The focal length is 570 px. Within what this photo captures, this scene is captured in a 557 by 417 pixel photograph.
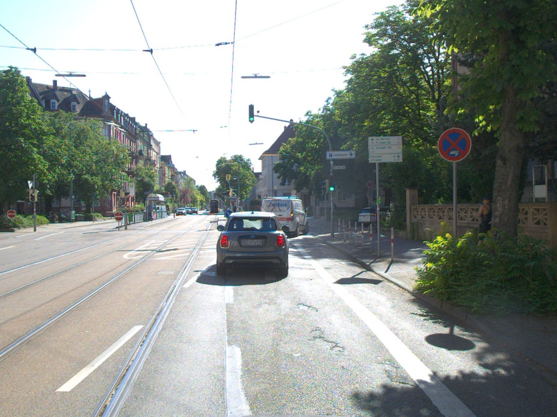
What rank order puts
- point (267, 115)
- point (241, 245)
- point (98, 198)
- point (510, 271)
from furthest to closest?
1. point (98, 198)
2. point (267, 115)
3. point (241, 245)
4. point (510, 271)

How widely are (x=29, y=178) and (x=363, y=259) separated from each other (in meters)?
40.1

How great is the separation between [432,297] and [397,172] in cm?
1489

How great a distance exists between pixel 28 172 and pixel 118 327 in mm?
46828

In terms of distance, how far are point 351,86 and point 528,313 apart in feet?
106

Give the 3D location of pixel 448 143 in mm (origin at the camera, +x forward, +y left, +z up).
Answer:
(10619, -3147, 1154)

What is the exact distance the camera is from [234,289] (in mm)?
10364

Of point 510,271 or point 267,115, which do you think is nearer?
point 510,271

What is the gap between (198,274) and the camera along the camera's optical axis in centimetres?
1251

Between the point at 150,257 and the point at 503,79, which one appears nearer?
the point at 503,79

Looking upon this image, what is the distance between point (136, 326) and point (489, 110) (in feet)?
21.1

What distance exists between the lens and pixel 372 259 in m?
16.0

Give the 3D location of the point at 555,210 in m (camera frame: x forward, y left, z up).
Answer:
(13.80, -6.64, -0.04)

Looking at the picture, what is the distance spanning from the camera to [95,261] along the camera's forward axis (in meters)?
15.6

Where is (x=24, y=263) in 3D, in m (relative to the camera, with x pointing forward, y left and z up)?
(15.69, 7.13, -1.47)

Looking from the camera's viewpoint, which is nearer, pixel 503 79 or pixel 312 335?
pixel 312 335

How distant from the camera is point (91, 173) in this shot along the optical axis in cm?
7251

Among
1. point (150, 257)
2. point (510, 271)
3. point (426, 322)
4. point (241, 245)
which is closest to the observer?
point (426, 322)

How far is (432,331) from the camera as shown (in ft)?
23.8

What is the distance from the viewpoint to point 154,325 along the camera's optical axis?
7241 millimetres

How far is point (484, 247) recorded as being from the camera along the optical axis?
9.57 m

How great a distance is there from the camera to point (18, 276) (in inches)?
492

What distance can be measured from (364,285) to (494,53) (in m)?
4.77
